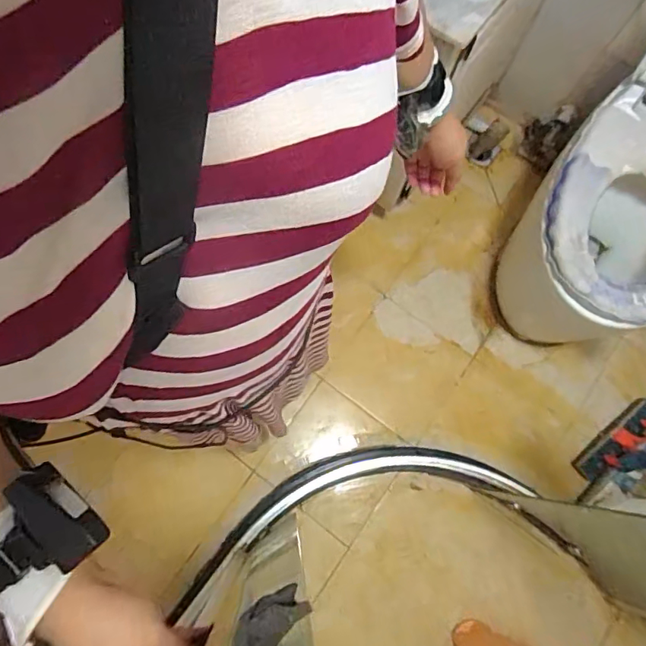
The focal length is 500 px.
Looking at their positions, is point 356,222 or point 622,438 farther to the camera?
point 622,438

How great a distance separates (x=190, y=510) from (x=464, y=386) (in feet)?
2.580

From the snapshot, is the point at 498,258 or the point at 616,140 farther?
the point at 498,258

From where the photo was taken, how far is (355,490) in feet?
4.432

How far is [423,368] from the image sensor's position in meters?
1.435

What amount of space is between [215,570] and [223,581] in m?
0.042

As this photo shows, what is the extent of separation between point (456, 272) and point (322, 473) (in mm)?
705

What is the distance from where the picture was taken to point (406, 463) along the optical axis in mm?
1309

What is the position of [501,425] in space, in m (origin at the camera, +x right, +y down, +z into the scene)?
(0.465, 0.268, 1.366)

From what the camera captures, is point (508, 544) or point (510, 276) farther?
point (510, 276)

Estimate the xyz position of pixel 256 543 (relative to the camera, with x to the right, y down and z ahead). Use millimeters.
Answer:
(-157, 505, 1172)

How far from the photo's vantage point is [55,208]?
0.206 m

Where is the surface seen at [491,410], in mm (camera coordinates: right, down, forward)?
(446, 230, 1386)

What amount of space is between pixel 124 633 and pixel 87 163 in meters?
0.319

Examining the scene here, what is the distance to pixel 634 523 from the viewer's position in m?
1.013

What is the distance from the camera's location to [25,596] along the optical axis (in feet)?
1.081

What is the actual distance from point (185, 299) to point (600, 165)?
1086 millimetres

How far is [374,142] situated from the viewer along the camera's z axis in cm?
29.7

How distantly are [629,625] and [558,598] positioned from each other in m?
0.156

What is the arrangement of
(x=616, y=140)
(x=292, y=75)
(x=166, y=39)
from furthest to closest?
(x=616, y=140) > (x=292, y=75) > (x=166, y=39)

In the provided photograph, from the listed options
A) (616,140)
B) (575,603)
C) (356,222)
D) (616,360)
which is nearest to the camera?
(356,222)

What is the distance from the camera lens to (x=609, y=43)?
1.293 meters

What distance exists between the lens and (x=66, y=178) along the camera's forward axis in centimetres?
20.2
